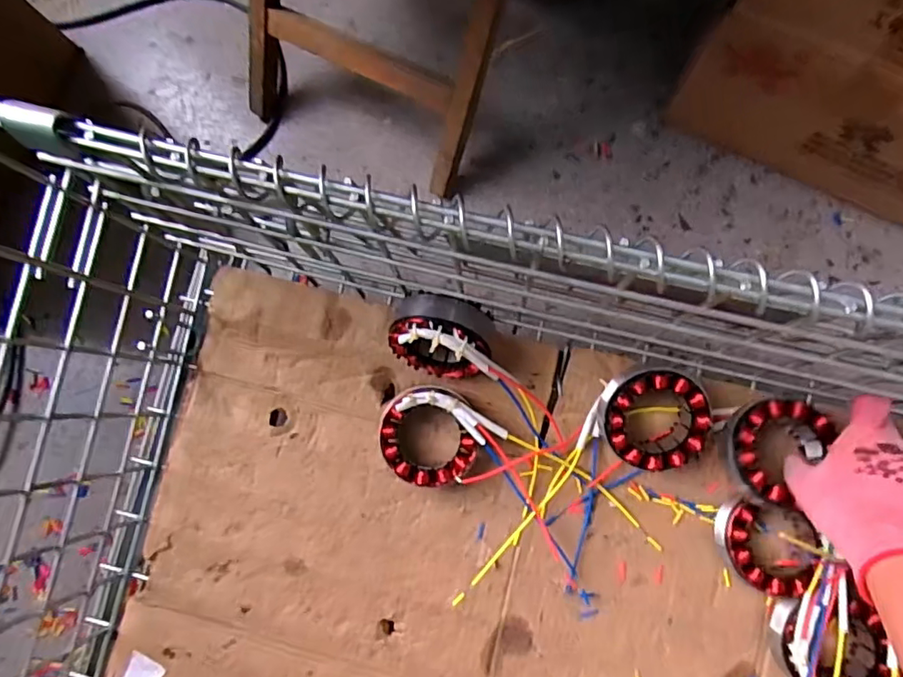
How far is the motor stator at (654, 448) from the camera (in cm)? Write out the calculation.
Opposite edges: (601, 421), (713, 421)
Real span ≈ 9.3 cm
Span in the image = 713 − 601 = 112 px
Focal length ≈ 570 px
Depth = focal length × real span ÷ span in the image = 570 × 9.3 ÷ 112 = 47.3 cm
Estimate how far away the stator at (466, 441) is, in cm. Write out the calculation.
Opposite edges: (378, 436), (508, 436)
Real span ≈ 11.5 cm
Span in the image = 508 − 378 = 130 px
Depth = focal length × real span ÷ span in the image = 570 × 11.5 ÷ 130 = 50.4 cm
